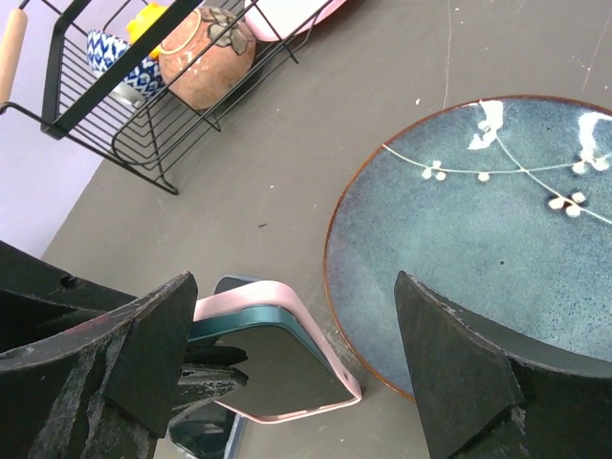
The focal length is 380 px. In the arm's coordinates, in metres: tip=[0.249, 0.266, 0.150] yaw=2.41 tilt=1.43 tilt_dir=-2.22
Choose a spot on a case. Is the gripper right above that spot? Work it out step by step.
Case: at (247, 297)
Going straight down, the gripper lands at: (394, 346)
Gap right in the picture ≈ -0.018 m
Gap up in the picture ≈ -0.005 m, after correcting for the viewing angle (in raw pixels, the point is above the landing spot)
Picture right, in the arm's axes = (cos(yaw), sin(yaw)) = (cos(2.41), sin(2.41)) = (-0.744, 0.668)
Picture up, in the arm's axes = (-sin(yaw), cos(yaw)) = (-0.668, -0.744)
Move = gap right * picture right + gap up * picture up = -0.018 * (-0.744, 0.668) + (-0.005) * (-0.668, -0.744) = (0.017, -0.008) m
Goal = tip + move = (0.249, 0.266) + (0.017, -0.008) = (0.266, 0.258) m
Distance to move = sqrt(0.017^2 + (-0.008)^2) = 0.019 m
Lined up (within 0.02 m)? 0.019 < 0.02, so yes
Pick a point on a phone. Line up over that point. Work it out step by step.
Phone: at (278, 367)
Going straight down, the gripper lands at: (394, 346)
Gap right in the picture ≈ -0.030 m
Gap up in the picture ≈ -0.024 m
Picture right, in the arm's axes = (cos(yaw), sin(yaw)) = (cos(2.41), sin(2.41)) = (-0.744, 0.668)
Picture up, in the arm's axes = (-sin(yaw), cos(yaw)) = (-0.668, -0.744)
Move = gap right * picture right + gap up * picture up = -0.030 * (-0.744, 0.668) + (-0.024) * (-0.668, -0.744) = (0.038, -0.002) m
Goal = tip + move = (0.249, 0.266) + (0.038, -0.002) = (0.287, 0.264) m
Distance to move = sqrt(0.038^2 + (-0.002)^2) = 0.038 m
Lined up before moving (within 0.02 m)? 0.038 >= 0.02, so no
